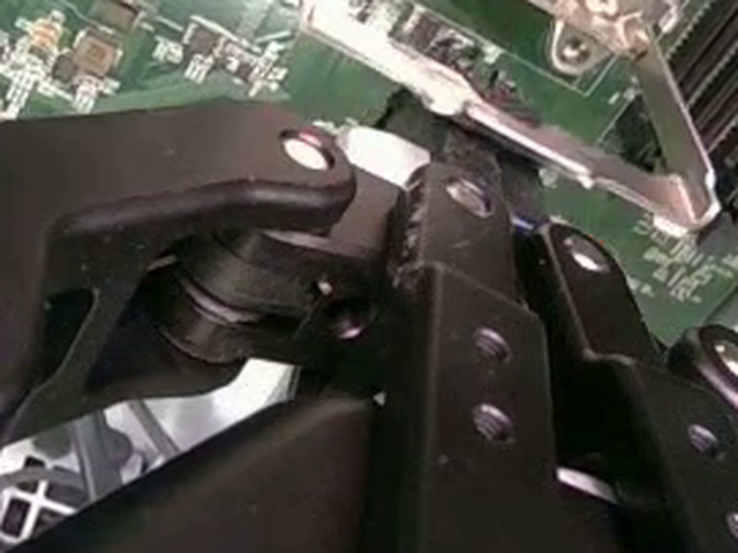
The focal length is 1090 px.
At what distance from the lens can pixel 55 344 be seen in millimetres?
96

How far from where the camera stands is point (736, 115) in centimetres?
20.1

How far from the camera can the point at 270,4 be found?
193 millimetres

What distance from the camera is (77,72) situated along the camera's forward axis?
0.202 meters

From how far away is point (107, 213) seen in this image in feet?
0.296

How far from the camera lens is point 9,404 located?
2.76 inches

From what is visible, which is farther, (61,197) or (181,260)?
(181,260)

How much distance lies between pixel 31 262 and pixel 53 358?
0.018m

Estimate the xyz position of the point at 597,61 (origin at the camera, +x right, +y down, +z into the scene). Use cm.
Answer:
(4.2, -4.0, 19.8)

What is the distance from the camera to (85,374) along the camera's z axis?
100 mm

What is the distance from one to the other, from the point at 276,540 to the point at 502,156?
3.46 inches

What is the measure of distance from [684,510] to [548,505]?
14 mm

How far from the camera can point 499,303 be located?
4.01 inches

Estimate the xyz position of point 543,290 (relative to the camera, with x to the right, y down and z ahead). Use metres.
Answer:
(0.020, 0.001, 0.122)

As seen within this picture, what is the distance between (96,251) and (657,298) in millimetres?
165

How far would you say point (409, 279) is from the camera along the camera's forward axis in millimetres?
104

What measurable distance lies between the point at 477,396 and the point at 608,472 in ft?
0.062

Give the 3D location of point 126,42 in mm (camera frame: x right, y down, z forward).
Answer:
(-45, -43, 198)

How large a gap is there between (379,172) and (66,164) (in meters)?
0.050
